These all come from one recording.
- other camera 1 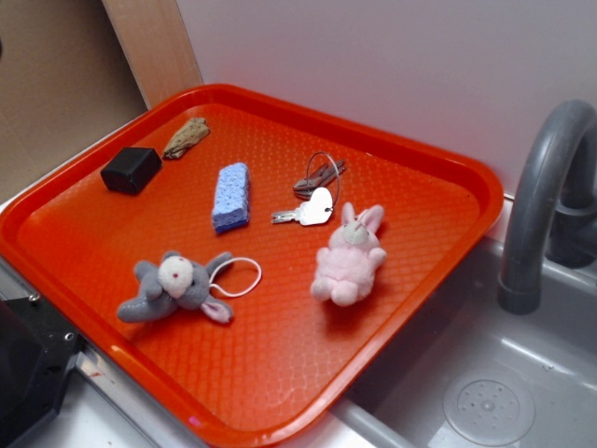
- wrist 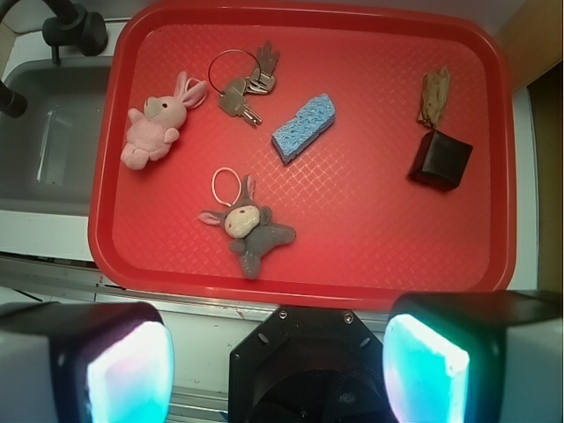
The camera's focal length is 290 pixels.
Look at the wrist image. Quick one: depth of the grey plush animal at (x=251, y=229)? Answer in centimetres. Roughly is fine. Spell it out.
Twenty-six centimetres
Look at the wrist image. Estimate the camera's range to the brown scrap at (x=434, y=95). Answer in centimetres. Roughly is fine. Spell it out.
Twenty-nine centimetres
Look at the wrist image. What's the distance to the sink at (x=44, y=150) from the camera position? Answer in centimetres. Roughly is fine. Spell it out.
Thirty-two centimetres
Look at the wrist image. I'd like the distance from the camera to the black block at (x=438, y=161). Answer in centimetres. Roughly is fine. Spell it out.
Twenty-seven centimetres
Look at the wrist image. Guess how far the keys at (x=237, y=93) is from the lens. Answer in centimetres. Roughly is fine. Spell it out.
Thirty centimetres
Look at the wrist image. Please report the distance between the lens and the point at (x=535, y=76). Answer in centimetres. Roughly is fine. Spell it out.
Twenty-five centimetres
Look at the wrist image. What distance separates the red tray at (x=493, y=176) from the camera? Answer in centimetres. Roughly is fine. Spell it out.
Twenty-nine centimetres
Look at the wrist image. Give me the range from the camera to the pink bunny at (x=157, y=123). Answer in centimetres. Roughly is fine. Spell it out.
Twenty-seven centimetres
